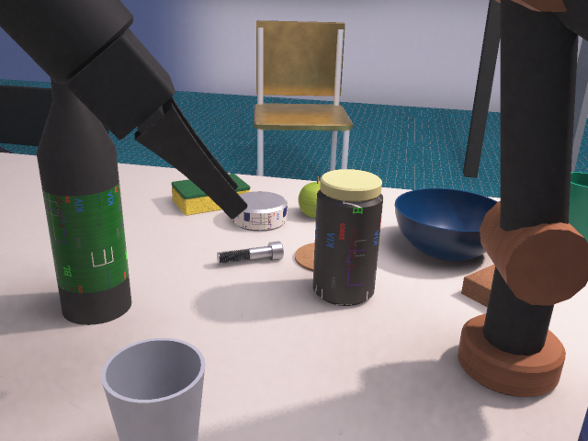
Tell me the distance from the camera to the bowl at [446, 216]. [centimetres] 85 cm
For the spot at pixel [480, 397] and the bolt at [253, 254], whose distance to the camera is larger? the bolt at [253, 254]
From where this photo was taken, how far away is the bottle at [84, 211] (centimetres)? 56 cm
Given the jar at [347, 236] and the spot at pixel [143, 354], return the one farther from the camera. the jar at [347, 236]
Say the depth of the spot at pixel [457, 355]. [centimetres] 57 cm
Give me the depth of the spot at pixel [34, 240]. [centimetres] 80 cm
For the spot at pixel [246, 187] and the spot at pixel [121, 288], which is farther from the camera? the spot at pixel [246, 187]
